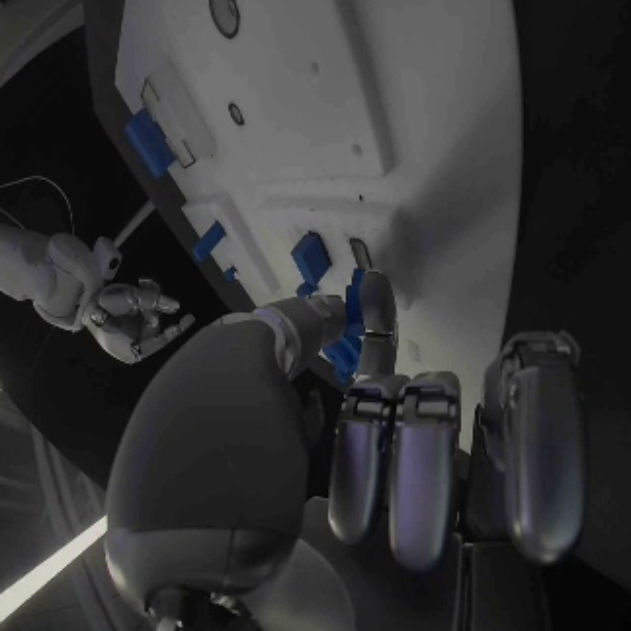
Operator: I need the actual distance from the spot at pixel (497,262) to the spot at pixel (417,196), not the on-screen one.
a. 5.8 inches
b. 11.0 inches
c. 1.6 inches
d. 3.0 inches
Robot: c
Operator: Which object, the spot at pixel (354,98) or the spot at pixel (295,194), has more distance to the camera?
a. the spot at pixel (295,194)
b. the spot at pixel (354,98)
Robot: a
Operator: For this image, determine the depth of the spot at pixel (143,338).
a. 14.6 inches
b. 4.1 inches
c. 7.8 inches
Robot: a
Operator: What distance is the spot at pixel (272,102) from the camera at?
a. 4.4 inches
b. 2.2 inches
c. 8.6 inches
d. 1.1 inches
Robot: a
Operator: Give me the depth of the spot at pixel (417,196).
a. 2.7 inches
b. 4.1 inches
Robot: b
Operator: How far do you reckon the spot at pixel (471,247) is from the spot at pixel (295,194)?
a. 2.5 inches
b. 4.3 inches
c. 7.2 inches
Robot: b
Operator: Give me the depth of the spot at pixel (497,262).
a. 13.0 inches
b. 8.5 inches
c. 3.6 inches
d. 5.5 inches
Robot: c
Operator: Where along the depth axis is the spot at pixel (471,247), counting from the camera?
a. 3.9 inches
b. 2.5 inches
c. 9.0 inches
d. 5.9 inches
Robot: a
